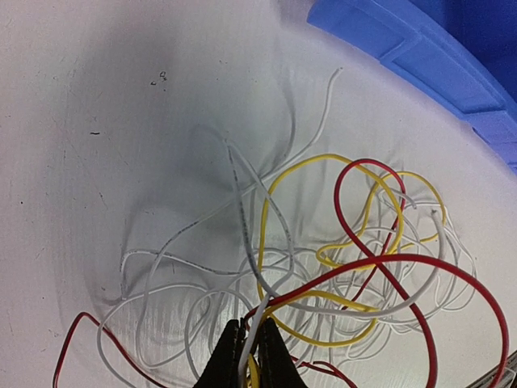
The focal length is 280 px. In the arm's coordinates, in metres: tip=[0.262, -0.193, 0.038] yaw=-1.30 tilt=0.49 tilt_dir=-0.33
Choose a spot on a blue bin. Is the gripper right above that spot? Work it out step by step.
Blue bin: at (453, 48)
Where the gripper would land: (228, 294)
Error right in the picture ≈ 0.086 m
Error up in the picture ≈ 0.115 m
Picture right, in the arm's axes = (cos(yaw), sin(yaw)) = (cos(-1.30), sin(-1.30)) = (0.267, -0.964)
Picture up, in the arm's axes = (-sin(yaw), cos(yaw)) = (0.964, 0.267)
Move = error right × picture right + error up × picture up = 0.086 × (0.267, -0.964) + 0.115 × (0.964, 0.267) = (0.134, -0.052) m
Goal = tip + move = (0.262, -0.193) + (0.134, -0.052) = (0.396, -0.245) m
Distance to move = √(0.134² + (-0.052)²) = 0.144 m
Lined up (within 0.02 m)? 0.144 ≥ 0.02, so no
